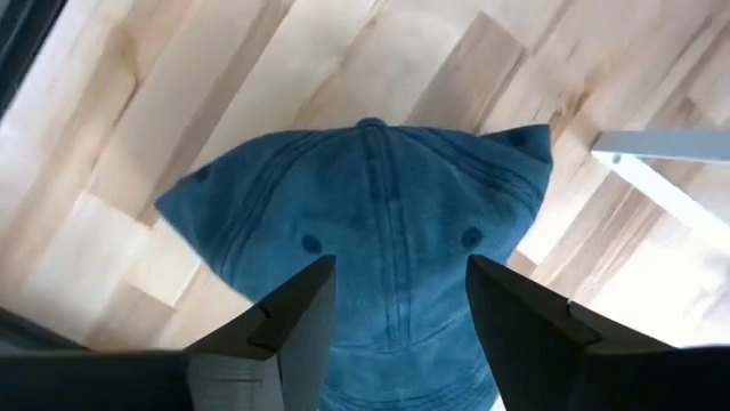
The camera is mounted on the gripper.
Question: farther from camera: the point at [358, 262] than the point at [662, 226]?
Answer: No.

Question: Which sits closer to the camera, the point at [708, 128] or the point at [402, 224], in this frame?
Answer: The point at [402, 224].

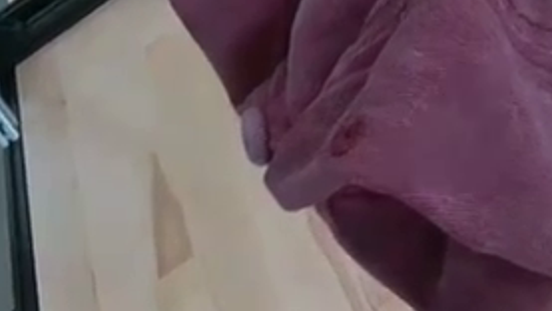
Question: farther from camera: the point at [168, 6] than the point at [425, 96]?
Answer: Yes.

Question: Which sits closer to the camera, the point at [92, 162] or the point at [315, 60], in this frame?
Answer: The point at [315, 60].

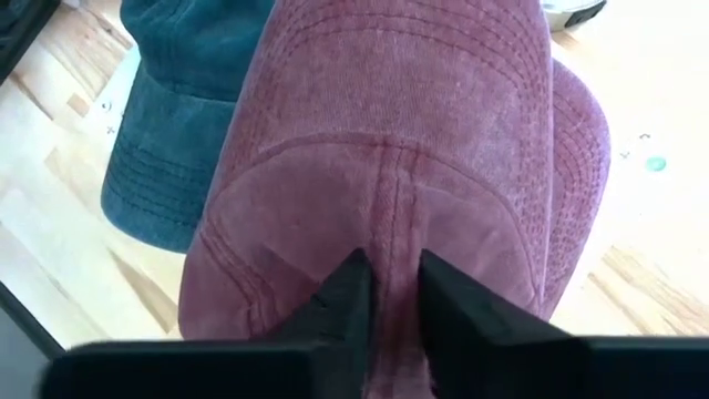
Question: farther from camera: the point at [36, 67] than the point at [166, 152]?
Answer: Yes.

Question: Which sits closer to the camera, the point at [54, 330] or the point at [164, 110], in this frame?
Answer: The point at [164, 110].

